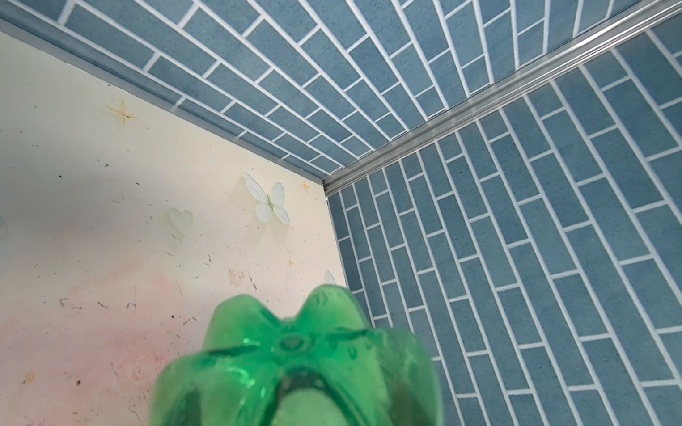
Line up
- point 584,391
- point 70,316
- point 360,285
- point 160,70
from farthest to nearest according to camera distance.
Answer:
point 360,285, point 584,391, point 160,70, point 70,316

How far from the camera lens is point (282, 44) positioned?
400mm

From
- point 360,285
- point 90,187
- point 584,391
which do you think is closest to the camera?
point 90,187

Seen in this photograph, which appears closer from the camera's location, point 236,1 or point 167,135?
point 236,1

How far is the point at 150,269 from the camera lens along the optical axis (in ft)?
0.967

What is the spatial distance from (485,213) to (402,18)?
366mm

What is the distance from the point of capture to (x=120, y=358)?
0.795 ft

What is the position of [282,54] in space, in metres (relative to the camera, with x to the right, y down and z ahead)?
(-0.085, -0.204, 0.413)

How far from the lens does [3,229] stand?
0.200m

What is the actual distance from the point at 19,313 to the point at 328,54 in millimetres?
437

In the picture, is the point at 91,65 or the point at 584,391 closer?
the point at 91,65

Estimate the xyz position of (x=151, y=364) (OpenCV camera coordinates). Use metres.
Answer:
(-0.184, 0.137, 0.263)

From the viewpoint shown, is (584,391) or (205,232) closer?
(205,232)

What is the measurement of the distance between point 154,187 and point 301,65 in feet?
0.858

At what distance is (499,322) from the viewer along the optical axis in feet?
1.902

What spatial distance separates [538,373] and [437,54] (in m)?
0.507

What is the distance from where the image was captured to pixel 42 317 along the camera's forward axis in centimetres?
20.4

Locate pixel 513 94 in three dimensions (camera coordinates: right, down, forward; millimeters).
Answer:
(312, -205, 622)

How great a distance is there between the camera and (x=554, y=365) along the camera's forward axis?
21.00 inches

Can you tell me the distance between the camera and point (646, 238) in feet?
1.689

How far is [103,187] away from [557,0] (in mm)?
640

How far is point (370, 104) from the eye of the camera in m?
0.571

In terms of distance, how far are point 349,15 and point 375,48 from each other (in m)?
0.073
